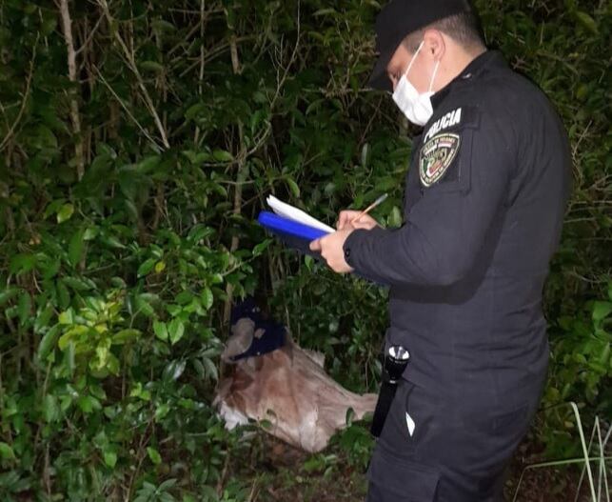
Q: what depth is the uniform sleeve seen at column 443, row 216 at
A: around 5.4 ft
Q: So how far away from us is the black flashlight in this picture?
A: around 6.3 ft
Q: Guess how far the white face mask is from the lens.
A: around 6.2 ft
